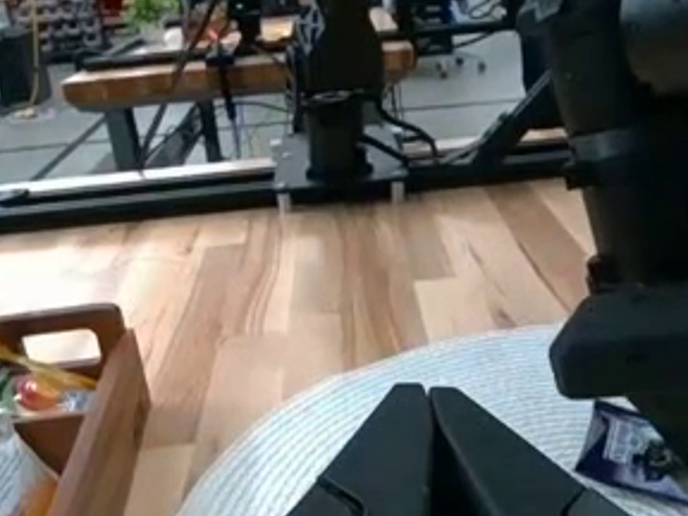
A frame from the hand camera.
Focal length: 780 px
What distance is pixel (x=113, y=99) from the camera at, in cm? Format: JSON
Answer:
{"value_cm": 109.8}
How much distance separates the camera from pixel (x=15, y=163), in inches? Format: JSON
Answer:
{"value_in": 138.2}
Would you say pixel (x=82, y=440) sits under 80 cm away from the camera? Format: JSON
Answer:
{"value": true}
